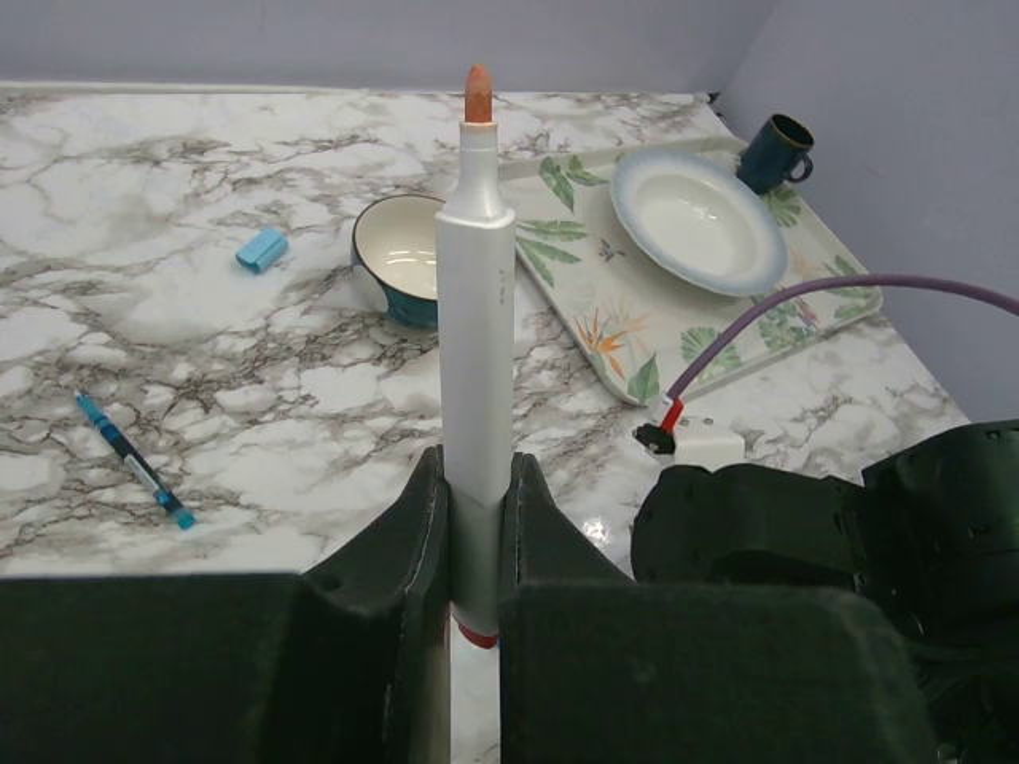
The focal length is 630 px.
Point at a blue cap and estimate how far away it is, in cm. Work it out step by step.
Pixel: (266, 247)
Edges: (245, 267), (280, 232)
Size in the image = sqrt((280 - 245)^2 + (267 - 232)^2) = 49 px
Actual size ≈ 4.1 cm
Depth = focal length * actual size / size in the image = 630 * 4.1 / 49 = 52.7 cm
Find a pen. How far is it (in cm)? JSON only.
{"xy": [147, 476], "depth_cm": 38.6}
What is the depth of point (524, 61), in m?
0.743
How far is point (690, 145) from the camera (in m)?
0.809
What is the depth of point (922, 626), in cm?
23.5
